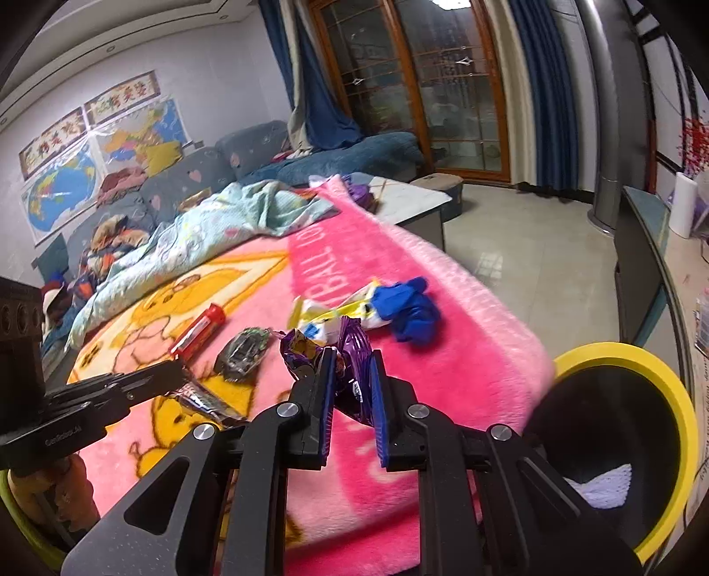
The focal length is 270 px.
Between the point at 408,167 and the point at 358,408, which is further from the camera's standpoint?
the point at 408,167

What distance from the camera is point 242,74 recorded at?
240.4 cm

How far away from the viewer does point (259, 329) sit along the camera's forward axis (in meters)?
0.295

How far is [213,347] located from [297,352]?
9.34 inches

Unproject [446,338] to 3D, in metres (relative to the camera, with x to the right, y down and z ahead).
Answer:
(0.086, 0.043, 0.236)

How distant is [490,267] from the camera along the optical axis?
3.850ft

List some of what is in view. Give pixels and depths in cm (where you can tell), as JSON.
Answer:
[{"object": "bin", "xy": [665, 381]}, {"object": "crumpled purple wrapper", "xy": [355, 350], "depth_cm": 12.4}]

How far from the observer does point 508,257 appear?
1.191 m

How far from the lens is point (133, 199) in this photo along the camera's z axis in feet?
5.985

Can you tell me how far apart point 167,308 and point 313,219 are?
0.348 metres

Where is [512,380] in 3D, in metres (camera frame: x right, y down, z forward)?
(0.127, 0.071, 0.181)

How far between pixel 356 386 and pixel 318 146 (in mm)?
2580

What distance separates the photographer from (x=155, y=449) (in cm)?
19.5

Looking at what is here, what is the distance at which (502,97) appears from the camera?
146.8 centimetres

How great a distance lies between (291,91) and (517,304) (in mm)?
2716

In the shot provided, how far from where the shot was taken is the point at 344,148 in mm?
2000

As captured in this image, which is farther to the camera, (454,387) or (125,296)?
(125,296)
